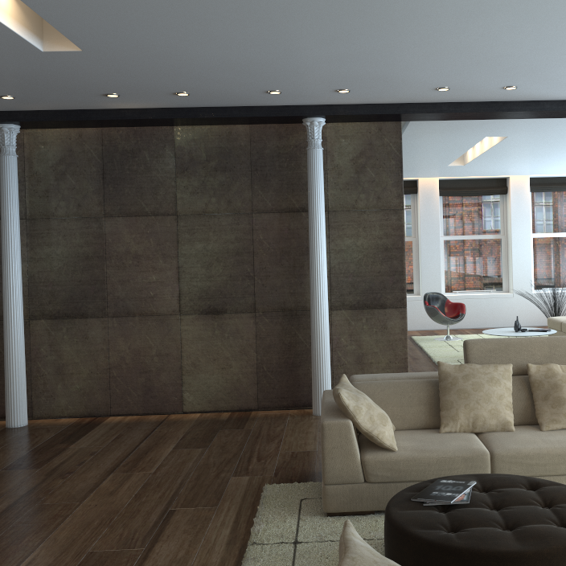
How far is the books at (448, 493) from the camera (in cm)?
354.8
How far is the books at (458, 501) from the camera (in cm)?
353.4
